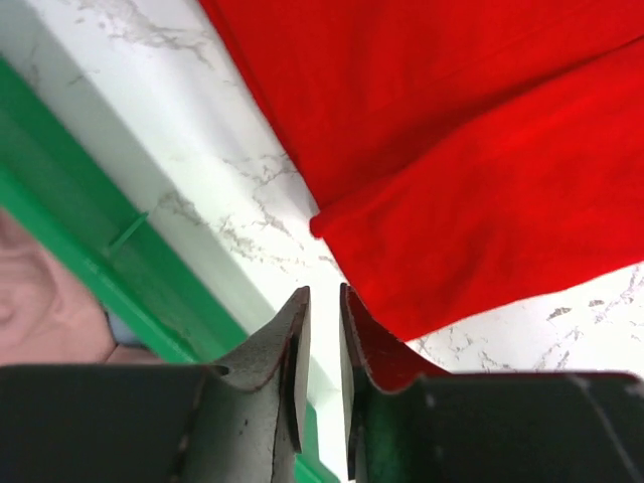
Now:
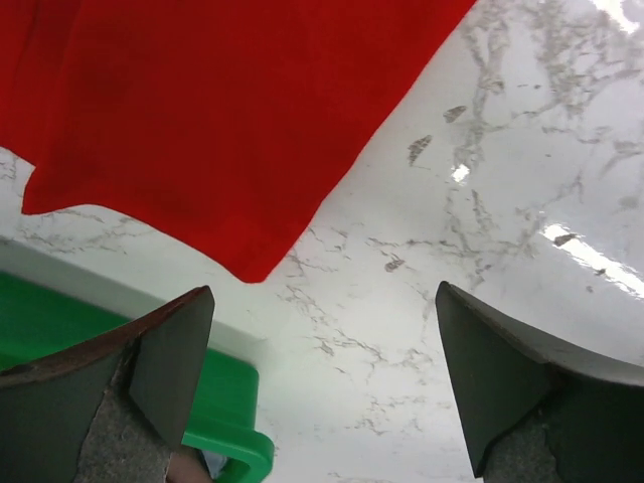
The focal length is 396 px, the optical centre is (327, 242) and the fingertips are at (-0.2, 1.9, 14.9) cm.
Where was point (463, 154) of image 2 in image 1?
[580, 328]
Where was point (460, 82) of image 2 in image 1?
[613, 287]
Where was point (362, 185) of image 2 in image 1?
[511, 317]
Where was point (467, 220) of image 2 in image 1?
[549, 367]
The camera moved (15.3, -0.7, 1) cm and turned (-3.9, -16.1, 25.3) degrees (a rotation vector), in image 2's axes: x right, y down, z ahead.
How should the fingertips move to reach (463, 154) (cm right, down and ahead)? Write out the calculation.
In image 1: (580, 328)
Lens distortion: small
Corrected for the turn = (580, 328) rotated by (3.9, 16.1, -25.3) degrees = (784, 144)
Parallax in x = 784 - 463 = 321 px
Pixels from centre = 784 - 327 = 457 px
Depth = (focal length × move right - pixels from centre × move ahead) / parallax = (396 × 15.3 - 457 × 1) / 321 = (6058.8 - 457) / 321 = 5601.8 / 321 = 17.5 cm
Right of the camera = (x - centre x) × depth / focal length = (463 - 327) × 17.5 / 396 = 6.0 cm
Down from the camera = (y - centre y) × depth / focal length = (154 - 242) × 17.5 / 396 = -3.9 cm
From the fingertips = (right, down, depth) - fingertips = (6.0, -3.9, 17.5) - (-0.2, 1.9, 14.9) = (6.2, -5.8, 2.6) cm
Between the fingers? no
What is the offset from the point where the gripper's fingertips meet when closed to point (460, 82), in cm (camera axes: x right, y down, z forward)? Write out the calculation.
In image 1: (613, 287)
Lens distortion: small
Corrected for the turn = (613, 287) rotated by (3.9, 16.1, -25.3) degrees = (813, 74)
Parallax in x = 813 - 460 = 353 px
Pixels from centre = 813 - 327 = 486 px
Depth = (focal length × move right - pixels from centre × move ahead) / parallax = (396 × 15.3 - 486 × 1) / 353 = (6058.8 - 486) / 353 = 5572.8 / 353 = 15.8 cm
Right of the camera = (x - centre x) × depth / focal length = (460 - 327) × 15.8 / 396 = 5.3 cm
Down from the camera = (y - centre y) × depth / focal length = (82 - 242) × 15.8 / 396 = -6.4 cm
From the fingertips = (right, down, depth) - fingertips = (5.3, -6.4, 15.8) - (-0.2, 1.9, 14.9) = (5.5, -8.3, 0.9) cm
Between the fingers? no
